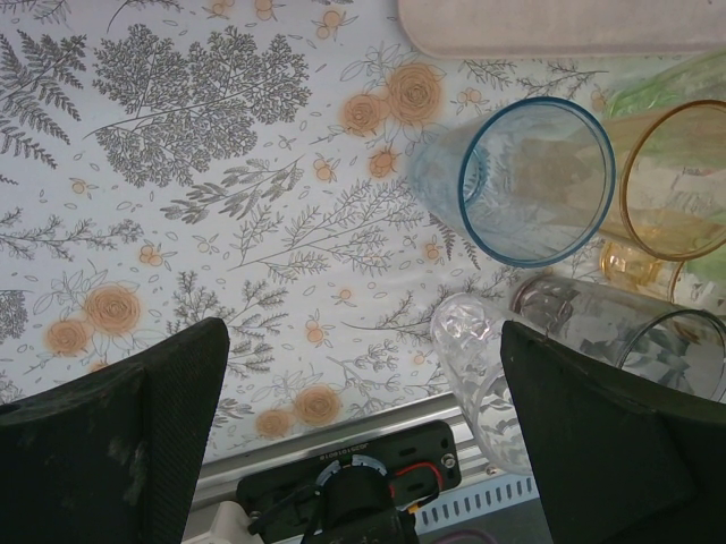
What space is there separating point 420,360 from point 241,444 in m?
0.172

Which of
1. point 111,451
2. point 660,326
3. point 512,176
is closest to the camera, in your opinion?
point 111,451

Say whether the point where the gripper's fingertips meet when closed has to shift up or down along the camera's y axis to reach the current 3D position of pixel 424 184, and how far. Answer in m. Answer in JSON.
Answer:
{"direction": "up", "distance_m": 0.077}

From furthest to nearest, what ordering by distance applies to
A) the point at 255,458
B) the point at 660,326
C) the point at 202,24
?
the point at 255,458
the point at 202,24
the point at 660,326

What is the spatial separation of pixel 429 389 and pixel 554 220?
8.14 inches

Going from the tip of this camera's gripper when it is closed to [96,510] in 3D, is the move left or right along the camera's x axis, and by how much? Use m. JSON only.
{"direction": "left", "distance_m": 0.048}

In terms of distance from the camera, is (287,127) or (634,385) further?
(287,127)

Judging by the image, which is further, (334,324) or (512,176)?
(334,324)

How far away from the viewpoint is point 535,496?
1.464ft

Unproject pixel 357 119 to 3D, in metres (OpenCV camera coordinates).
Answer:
(-0.001, -0.114, 0.331)

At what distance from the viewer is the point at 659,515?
0.226ft

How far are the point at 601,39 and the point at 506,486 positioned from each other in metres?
0.407

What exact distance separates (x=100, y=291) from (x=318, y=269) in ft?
0.545

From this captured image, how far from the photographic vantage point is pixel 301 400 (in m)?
0.382

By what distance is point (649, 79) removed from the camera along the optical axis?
35.5cm

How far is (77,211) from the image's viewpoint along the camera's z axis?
0.319 meters

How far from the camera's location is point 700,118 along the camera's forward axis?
0.753 ft

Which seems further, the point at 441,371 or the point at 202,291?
the point at 441,371

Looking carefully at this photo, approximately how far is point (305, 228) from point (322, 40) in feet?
0.445

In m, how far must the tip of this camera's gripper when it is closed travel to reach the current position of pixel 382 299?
0.221

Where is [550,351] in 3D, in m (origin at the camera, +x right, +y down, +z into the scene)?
(0.047, 0.020, 0.109)

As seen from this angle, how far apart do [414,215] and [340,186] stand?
6.4cm

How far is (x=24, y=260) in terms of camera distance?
322 millimetres

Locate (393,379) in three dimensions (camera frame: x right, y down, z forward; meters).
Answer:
(0.030, 0.093, 0.389)

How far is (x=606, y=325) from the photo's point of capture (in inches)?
10.70

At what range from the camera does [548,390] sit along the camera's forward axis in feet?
0.358

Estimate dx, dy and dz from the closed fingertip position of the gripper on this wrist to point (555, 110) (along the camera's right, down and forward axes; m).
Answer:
(0.095, -0.098, 0.066)
